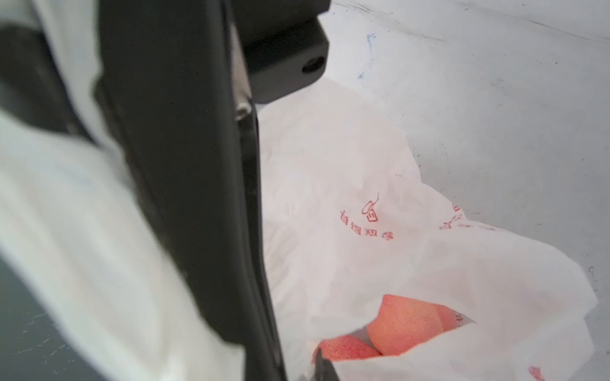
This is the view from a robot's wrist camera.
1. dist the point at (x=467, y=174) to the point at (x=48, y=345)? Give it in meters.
About 0.542 meters, straight-line.
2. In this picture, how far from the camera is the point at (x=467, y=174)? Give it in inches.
It's about 12.5 inches away.
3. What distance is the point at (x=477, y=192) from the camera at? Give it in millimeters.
It's roughly 310 millimeters from the lens.
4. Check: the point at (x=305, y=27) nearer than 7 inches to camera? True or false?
True
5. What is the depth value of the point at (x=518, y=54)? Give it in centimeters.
Depth: 34.0 centimeters.
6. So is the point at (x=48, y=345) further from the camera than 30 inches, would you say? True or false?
False
